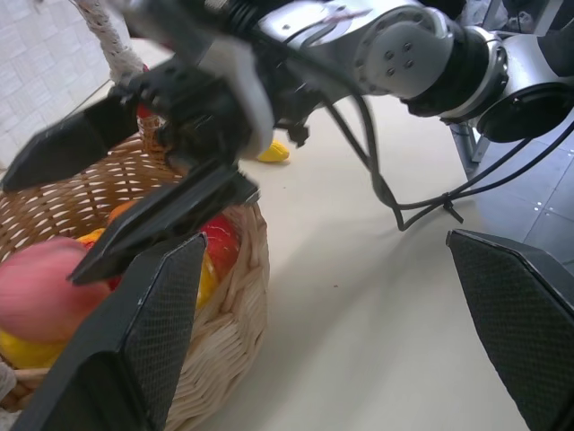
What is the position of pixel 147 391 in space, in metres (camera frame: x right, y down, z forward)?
(-0.025, 0.031, 0.062)

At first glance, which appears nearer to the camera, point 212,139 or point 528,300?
point 528,300

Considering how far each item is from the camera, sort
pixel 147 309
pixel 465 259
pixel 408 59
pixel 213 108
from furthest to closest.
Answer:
pixel 408 59, pixel 213 108, pixel 465 259, pixel 147 309

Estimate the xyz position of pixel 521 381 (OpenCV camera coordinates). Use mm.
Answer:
(48, 34, 71)

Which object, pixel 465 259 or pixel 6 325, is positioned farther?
pixel 6 325

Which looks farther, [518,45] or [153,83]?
[518,45]

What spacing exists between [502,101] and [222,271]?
224 millimetres

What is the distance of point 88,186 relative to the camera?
294 millimetres

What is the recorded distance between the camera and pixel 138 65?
0.715 ft

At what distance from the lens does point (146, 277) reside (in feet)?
0.225

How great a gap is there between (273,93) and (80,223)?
225 millimetres

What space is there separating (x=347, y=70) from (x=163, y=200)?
0.137 meters

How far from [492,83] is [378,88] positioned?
82 millimetres

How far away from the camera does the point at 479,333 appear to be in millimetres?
87

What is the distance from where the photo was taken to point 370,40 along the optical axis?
0.196 meters

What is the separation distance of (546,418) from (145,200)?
128 mm

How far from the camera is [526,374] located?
2.74 inches

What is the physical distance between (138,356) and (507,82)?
27.8cm

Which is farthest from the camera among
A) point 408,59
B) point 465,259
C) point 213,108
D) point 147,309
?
point 408,59

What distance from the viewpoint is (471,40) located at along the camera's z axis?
223 millimetres

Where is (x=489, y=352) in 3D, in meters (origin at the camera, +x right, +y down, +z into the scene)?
(0.048, 0.032, 0.082)

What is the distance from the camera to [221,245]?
0.779 feet

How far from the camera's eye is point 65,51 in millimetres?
493
